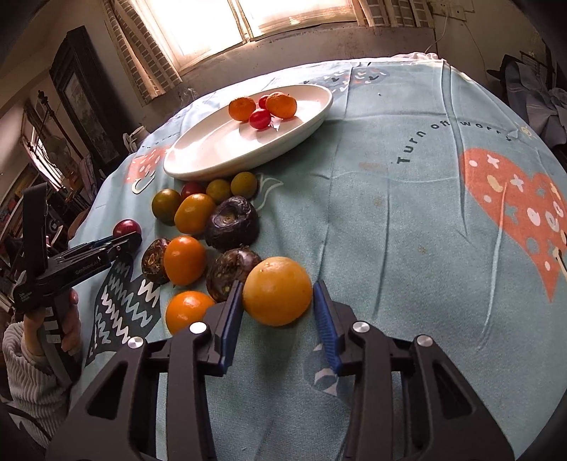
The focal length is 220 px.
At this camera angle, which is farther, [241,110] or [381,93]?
[241,110]

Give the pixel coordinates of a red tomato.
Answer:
[191,189]

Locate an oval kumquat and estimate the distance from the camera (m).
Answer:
(195, 214), 0.182 m

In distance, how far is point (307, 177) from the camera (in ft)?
0.631

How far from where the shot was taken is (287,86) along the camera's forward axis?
12.68 inches

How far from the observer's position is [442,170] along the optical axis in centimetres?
13.7

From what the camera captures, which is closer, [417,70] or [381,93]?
[381,93]

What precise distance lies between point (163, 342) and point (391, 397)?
0.081m

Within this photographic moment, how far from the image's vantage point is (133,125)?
128.0 centimetres

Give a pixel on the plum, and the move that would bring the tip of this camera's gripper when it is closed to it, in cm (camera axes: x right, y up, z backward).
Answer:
(125,226), offset (-19.4, 4.2, -9.2)

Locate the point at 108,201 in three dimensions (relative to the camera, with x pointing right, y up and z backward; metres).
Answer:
(-0.374, 0.065, -0.362)

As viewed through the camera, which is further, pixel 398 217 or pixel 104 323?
pixel 104 323

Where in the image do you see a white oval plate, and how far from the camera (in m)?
(212, 155), 0.286 m

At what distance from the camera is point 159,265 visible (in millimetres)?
168

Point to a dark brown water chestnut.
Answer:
[231, 271]

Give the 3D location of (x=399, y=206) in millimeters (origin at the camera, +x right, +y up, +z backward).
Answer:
(83, 17, -136)

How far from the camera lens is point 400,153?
0.549 ft

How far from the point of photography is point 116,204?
33.2cm

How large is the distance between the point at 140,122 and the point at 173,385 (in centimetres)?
183.0

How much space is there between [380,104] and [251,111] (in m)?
0.203

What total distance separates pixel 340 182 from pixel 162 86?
131.8cm

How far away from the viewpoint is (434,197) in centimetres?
12.7

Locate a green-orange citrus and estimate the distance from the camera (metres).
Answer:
(166,206), 0.216 metres
